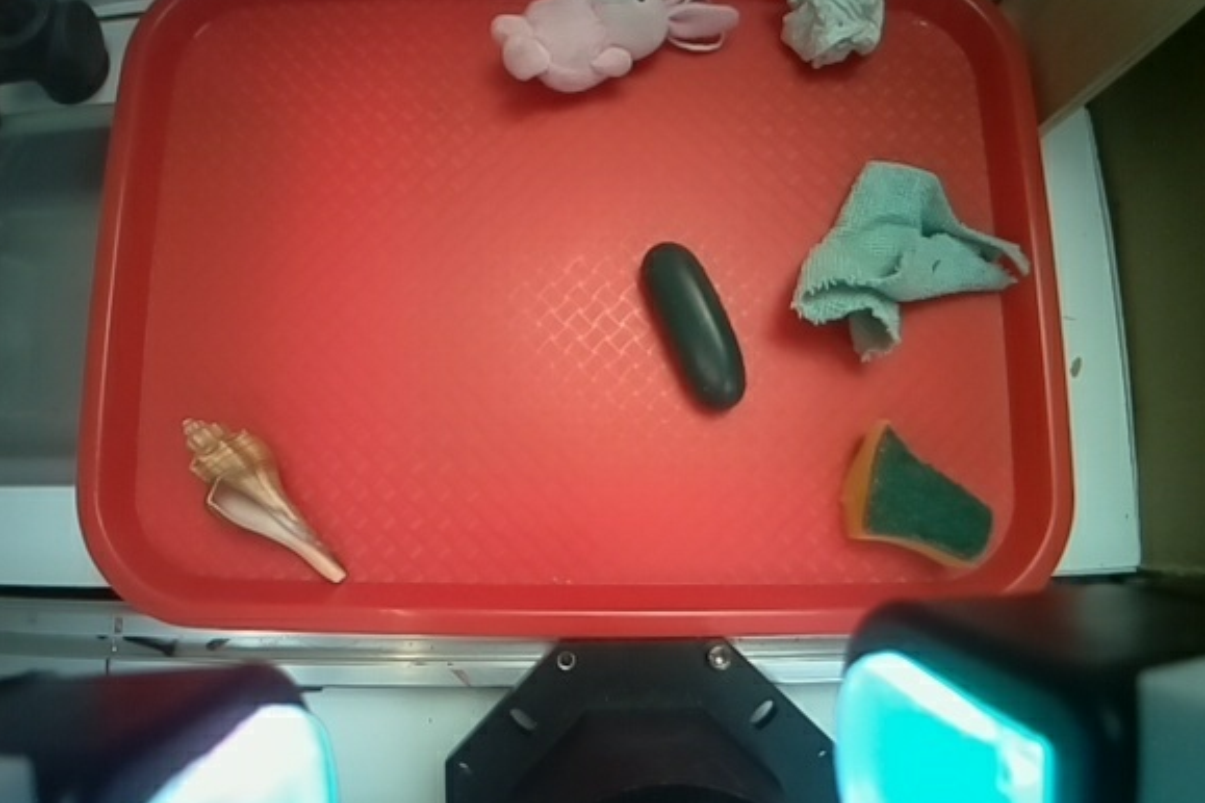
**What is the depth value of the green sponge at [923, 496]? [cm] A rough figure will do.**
roughly 27 cm

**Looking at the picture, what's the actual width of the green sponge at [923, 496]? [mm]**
roughly 36 mm

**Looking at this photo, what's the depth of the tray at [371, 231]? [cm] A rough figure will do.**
roughly 31 cm

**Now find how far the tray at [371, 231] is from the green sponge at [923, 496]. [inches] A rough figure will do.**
roughly 10 in

